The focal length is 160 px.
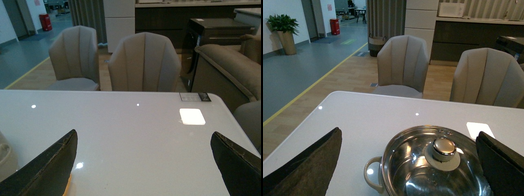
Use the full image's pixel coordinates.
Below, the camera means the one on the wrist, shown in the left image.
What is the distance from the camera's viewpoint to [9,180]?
0.202 feet

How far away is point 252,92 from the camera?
38.71 inches

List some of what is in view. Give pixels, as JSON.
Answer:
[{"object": "corn", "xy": [68, 187]}]

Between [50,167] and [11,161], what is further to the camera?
[11,161]

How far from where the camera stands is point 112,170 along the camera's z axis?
1.548 ft

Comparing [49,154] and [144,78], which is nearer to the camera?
[49,154]

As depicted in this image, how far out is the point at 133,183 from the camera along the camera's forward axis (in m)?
0.44

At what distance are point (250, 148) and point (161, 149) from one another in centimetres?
29.6

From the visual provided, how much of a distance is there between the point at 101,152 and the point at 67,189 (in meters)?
0.14

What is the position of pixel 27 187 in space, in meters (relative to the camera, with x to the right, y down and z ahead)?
(-0.038, 0.032, 0.059)

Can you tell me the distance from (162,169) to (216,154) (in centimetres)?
42.1

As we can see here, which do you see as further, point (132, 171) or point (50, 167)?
point (132, 171)

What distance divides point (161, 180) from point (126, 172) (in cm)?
9.8

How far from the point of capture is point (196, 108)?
0.73 m

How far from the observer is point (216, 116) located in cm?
67.9

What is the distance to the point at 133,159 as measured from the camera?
0.51 metres

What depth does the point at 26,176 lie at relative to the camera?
0.06m

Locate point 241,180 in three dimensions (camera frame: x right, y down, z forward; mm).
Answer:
(53, 38, 76)
